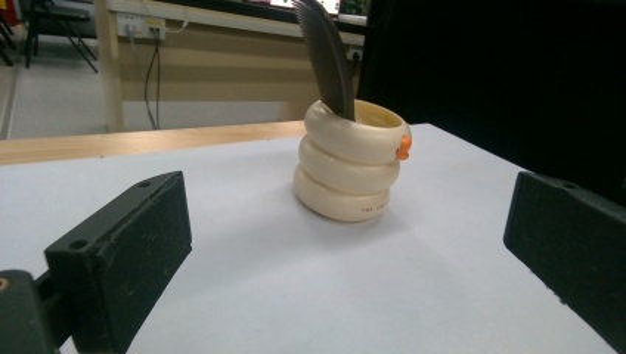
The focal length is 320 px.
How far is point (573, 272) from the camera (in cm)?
7.5
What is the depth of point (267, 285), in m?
0.23
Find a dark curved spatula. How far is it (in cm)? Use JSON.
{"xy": [321, 33], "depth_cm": 22.1}
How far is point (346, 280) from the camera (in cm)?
25.0
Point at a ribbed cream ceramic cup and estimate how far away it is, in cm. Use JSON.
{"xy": [353, 152], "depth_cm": 27.5}
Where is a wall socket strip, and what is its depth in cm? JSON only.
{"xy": [136, 24], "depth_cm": 125.9}
